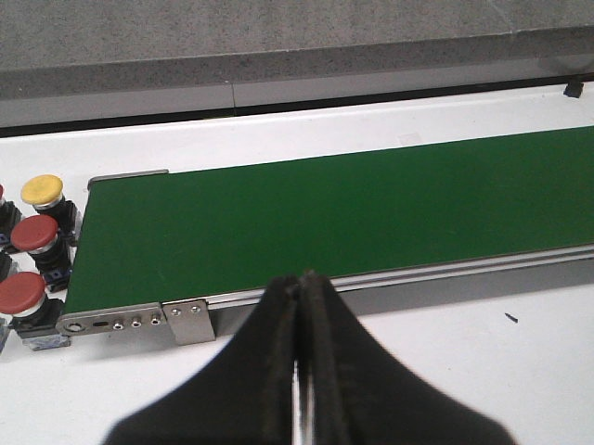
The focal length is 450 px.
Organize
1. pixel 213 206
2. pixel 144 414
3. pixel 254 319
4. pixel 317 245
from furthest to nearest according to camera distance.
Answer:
pixel 213 206 → pixel 317 245 → pixel 254 319 → pixel 144 414

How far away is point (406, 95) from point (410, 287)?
32.1cm

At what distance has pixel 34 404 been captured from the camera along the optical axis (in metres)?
0.376

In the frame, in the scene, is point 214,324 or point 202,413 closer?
point 202,413

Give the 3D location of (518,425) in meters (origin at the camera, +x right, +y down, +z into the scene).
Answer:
(0.174, 0.176, 0.361)

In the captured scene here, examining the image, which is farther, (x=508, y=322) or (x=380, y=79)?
(x=380, y=79)

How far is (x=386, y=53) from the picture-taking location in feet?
1.915

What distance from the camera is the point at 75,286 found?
1.216 feet

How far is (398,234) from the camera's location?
0.403 metres

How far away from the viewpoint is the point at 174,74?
56.8cm

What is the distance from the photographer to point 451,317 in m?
0.425

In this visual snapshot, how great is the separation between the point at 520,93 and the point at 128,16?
0.560 meters

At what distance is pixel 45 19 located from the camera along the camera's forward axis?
2.024 feet

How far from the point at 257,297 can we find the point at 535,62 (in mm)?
539

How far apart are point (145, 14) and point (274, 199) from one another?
366 mm

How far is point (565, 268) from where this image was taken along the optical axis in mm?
460

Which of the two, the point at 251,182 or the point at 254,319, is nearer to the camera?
the point at 254,319

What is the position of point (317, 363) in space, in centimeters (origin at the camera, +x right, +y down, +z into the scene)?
(0.4, 2.9, 8.1)

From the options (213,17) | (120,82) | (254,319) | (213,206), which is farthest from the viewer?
(213,17)

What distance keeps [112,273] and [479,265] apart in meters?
0.307

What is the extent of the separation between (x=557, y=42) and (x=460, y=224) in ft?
1.192

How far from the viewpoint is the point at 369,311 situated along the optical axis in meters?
0.431

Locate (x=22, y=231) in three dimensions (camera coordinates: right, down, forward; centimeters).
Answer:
(-24.2, 2.6, 40.4)
